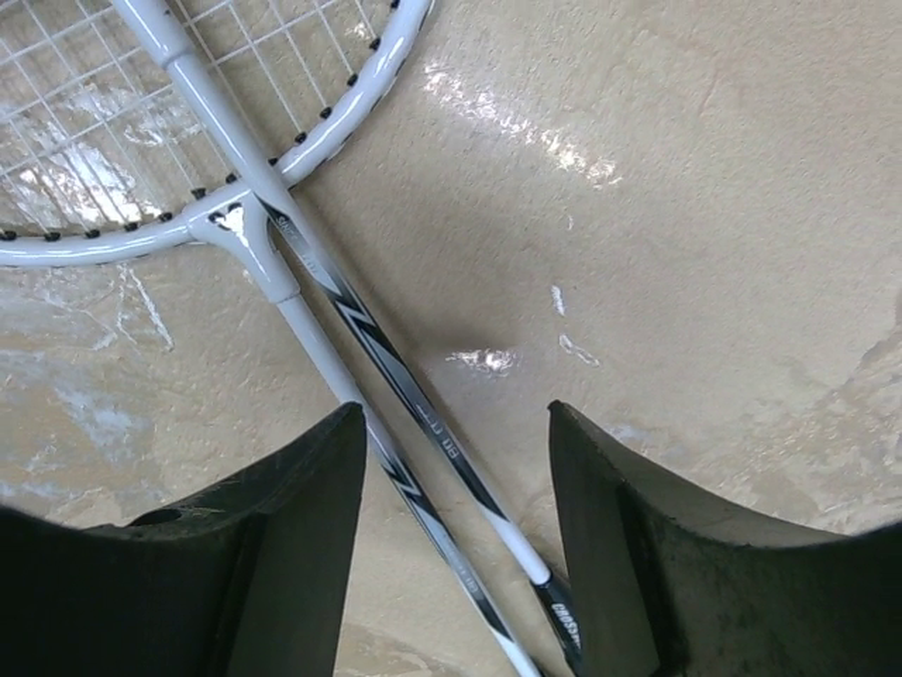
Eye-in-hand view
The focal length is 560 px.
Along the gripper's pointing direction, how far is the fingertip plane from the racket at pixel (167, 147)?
Approximately 1.6 inches.
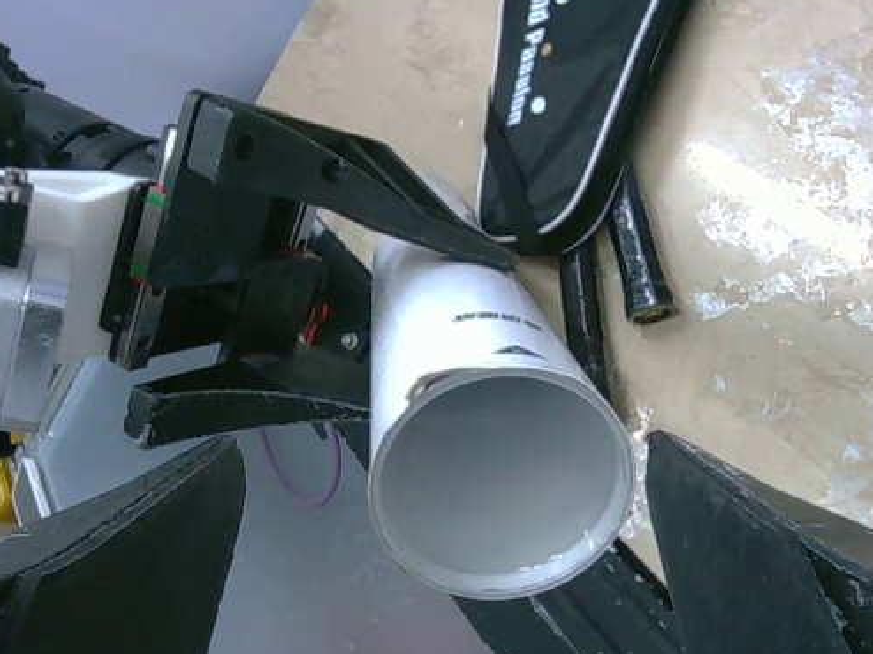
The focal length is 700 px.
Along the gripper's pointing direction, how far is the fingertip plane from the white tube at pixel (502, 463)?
Approximately 0.7 inches.
